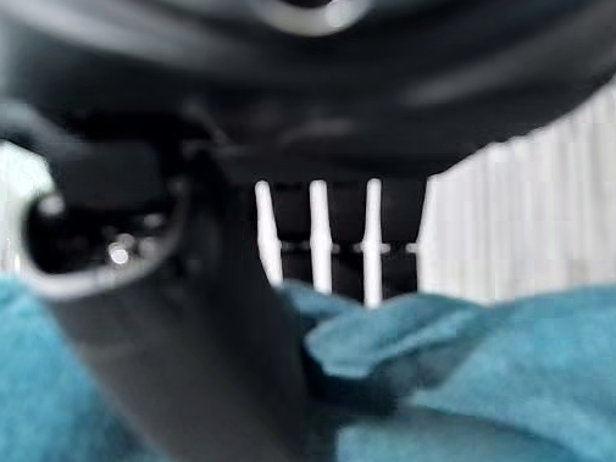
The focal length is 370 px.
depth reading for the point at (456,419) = 7.7cm.
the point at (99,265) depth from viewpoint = 7.3cm.
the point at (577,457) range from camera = 6.7cm.
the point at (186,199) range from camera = 6.6cm.
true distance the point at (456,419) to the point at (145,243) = 7.4cm.
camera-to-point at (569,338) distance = 7.6cm.
